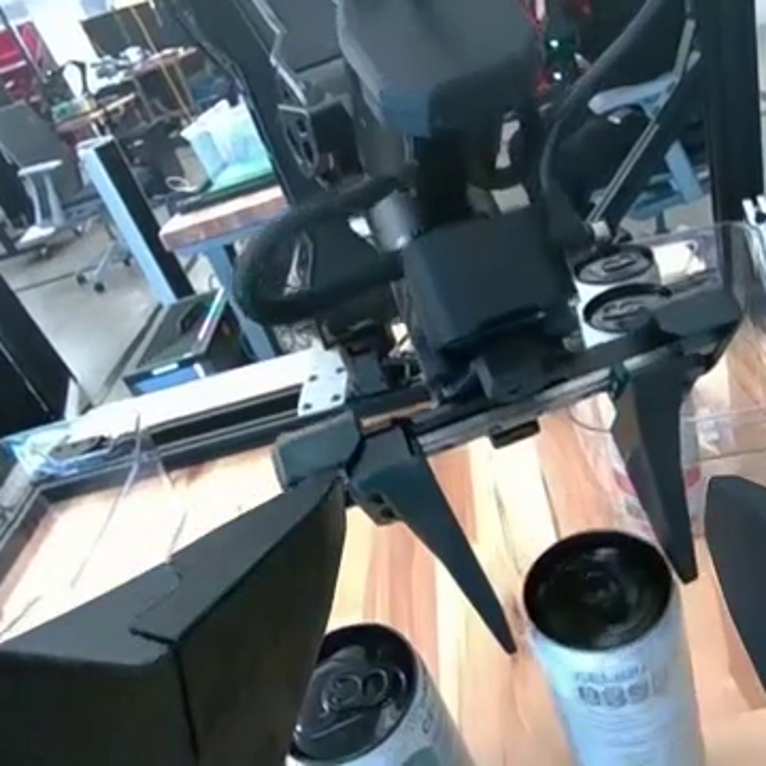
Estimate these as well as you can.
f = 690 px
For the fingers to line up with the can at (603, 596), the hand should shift 4 cm right.
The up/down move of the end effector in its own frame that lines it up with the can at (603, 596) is 10 cm down.
